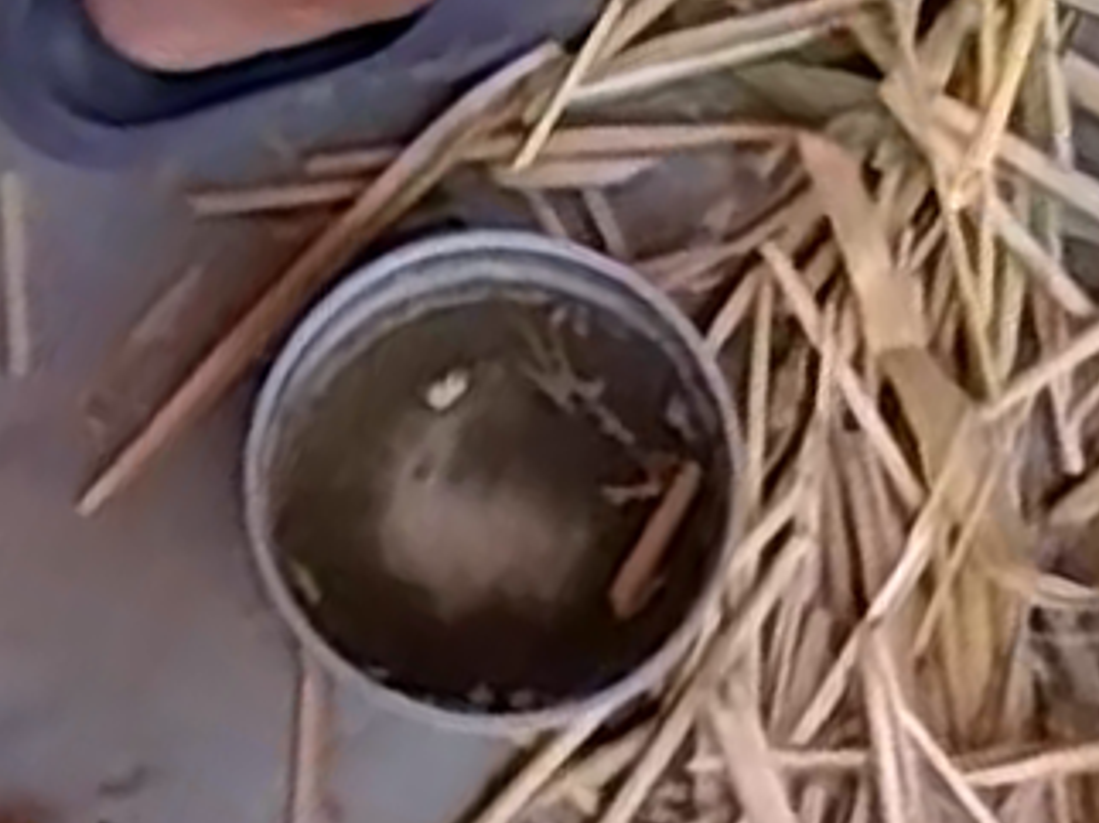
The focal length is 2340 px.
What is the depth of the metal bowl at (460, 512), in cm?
79.4
